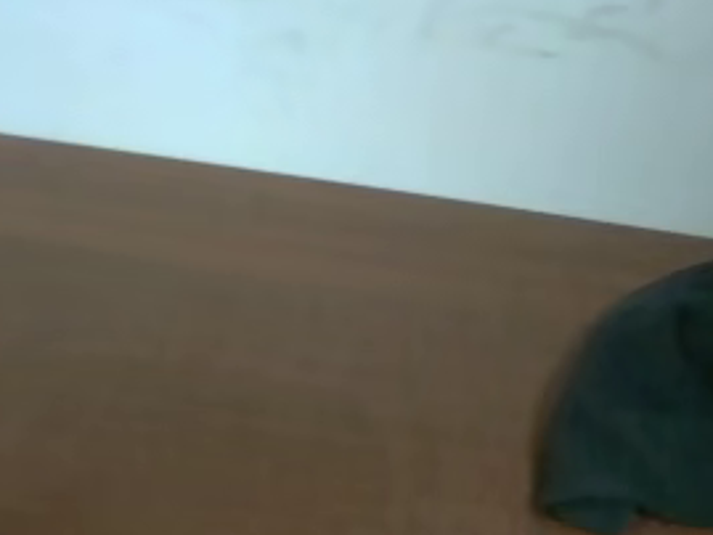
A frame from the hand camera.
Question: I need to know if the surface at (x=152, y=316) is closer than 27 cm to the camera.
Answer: No.

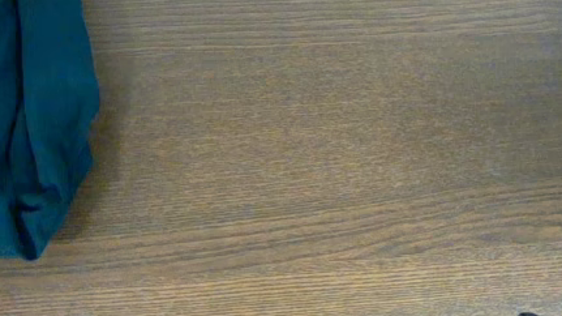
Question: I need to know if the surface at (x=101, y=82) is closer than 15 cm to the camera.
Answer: No.

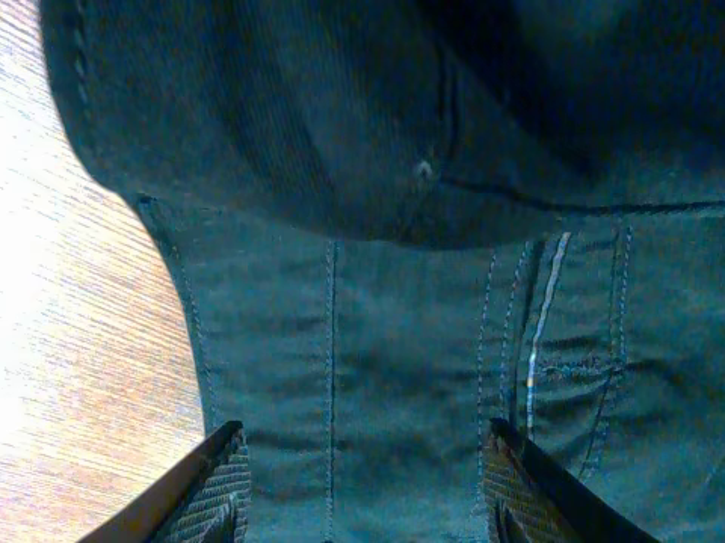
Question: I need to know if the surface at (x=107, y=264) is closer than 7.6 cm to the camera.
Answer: No.

